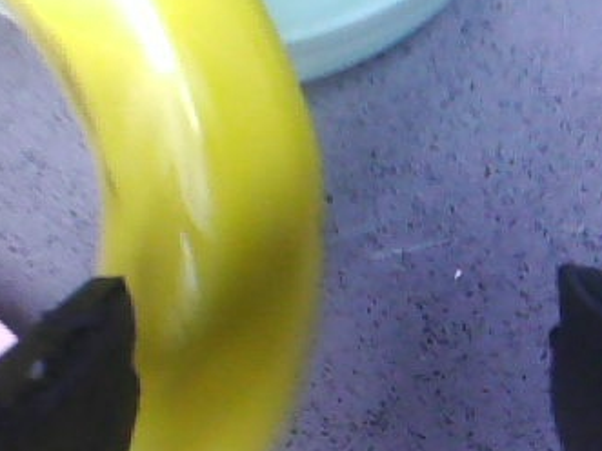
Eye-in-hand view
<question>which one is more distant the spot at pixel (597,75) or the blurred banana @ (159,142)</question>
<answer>spot at pixel (597,75)</answer>
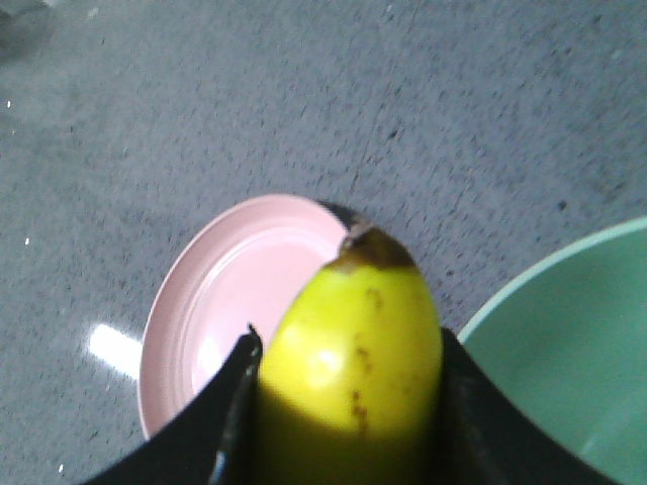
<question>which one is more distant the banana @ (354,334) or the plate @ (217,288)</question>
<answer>plate</answer>
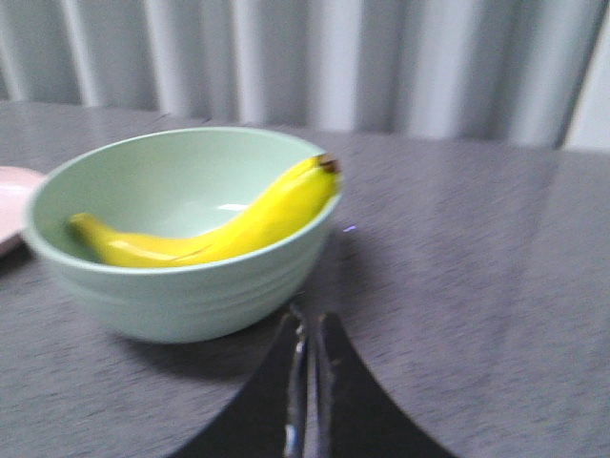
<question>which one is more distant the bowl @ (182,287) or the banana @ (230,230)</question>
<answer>banana</answer>
